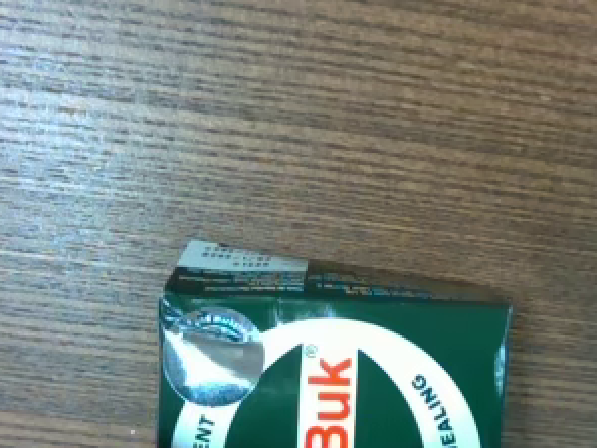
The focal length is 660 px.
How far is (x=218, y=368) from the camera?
116mm

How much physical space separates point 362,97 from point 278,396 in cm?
6.5

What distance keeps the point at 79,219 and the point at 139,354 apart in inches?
1.24

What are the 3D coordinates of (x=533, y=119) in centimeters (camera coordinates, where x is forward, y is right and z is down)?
(13.7, 5.1, -2.3)

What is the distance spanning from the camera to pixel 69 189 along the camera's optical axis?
0.145m

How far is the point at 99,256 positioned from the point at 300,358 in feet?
0.180

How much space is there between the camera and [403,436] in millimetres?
113

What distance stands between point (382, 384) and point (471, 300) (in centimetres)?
2.3

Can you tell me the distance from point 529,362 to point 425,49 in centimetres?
7.2

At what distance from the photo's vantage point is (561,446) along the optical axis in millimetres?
138

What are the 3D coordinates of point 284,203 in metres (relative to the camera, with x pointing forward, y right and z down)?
(0.142, -0.003, -0.004)

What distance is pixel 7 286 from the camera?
0.147m

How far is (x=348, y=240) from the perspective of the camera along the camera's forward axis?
0.462ft

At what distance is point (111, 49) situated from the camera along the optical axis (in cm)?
14.4

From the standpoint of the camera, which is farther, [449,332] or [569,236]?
[569,236]

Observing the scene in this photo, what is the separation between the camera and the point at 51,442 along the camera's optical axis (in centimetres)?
14.7

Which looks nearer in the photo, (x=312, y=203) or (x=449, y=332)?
(x=449, y=332)

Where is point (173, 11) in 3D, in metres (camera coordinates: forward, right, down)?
(0.143, -0.026, -0.045)

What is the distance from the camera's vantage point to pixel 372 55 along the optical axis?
0.458 ft

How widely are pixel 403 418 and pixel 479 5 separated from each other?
0.087 metres
